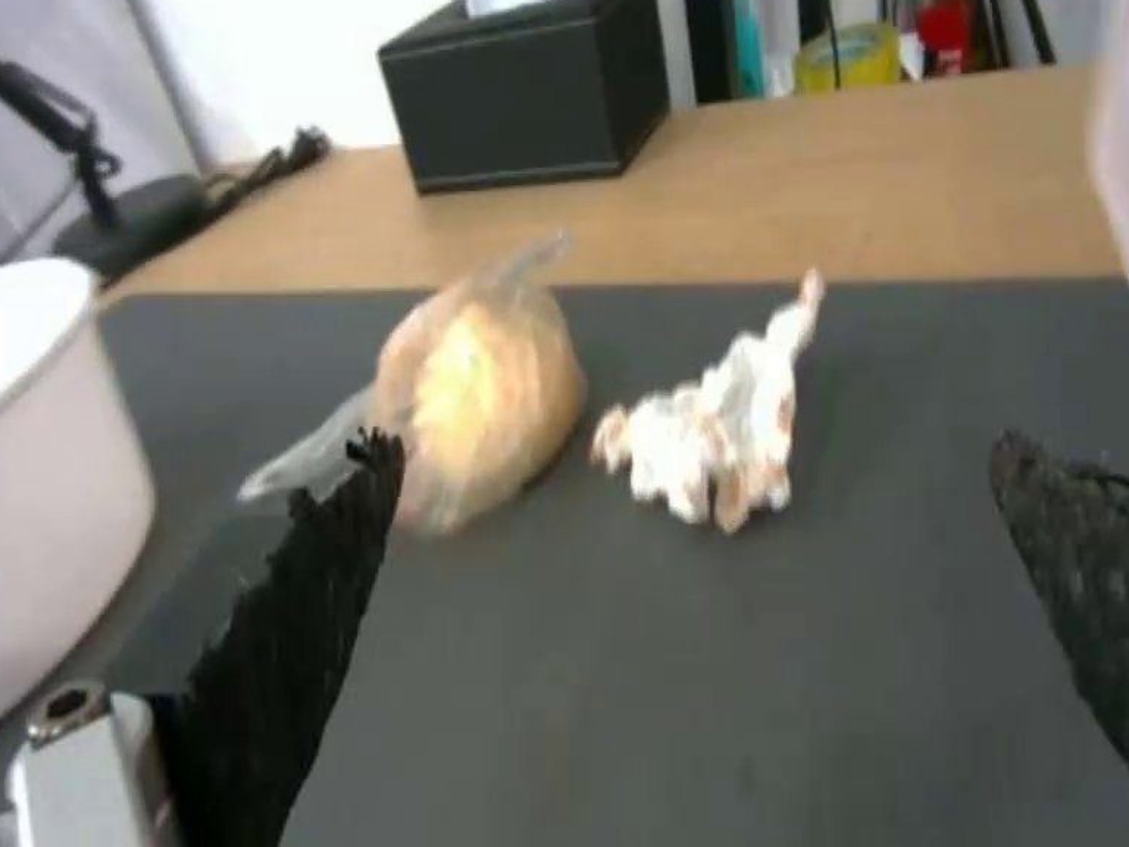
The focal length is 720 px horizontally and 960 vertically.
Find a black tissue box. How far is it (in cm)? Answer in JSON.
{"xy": [549, 91], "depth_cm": 54.5}
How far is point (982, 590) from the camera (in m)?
0.240
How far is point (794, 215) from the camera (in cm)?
45.1
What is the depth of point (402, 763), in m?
0.242
